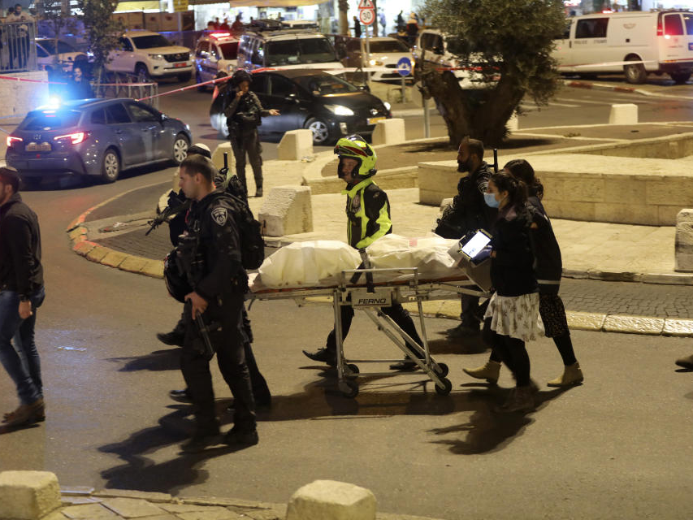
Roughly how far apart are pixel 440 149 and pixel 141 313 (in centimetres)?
1000

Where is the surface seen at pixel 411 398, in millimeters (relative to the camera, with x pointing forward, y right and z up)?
(7564, 466, -993)

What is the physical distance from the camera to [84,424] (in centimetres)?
718

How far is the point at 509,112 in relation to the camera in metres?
18.8

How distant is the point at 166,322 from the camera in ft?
32.8

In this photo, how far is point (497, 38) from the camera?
1834 centimetres

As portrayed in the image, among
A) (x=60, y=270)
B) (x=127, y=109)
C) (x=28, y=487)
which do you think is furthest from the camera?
(x=127, y=109)

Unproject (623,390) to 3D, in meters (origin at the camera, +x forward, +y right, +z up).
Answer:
(7.44, 1.96, -0.92)

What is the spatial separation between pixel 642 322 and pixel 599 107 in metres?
21.5

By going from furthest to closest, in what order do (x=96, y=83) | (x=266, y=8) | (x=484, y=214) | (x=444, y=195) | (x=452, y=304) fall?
1. (x=266, y=8)
2. (x=96, y=83)
3. (x=444, y=195)
4. (x=452, y=304)
5. (x=484, y=214)

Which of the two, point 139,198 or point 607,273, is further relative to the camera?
point 139,198

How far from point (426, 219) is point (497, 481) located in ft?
27.1

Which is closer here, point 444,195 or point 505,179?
point 505,179

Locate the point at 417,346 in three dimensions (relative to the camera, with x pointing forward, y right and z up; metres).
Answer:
(7.55, 0.51, -0.62)

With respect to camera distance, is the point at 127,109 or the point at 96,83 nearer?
the point at 127,109

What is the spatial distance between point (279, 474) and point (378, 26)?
153 ft

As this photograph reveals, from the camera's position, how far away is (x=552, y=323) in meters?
7.47

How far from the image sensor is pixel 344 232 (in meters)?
12.9

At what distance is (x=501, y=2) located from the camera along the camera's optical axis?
1826 centimetres

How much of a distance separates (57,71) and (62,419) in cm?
3107

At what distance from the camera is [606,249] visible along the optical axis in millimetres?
11731

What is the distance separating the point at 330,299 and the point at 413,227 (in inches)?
125

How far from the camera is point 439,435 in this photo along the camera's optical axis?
6.79m
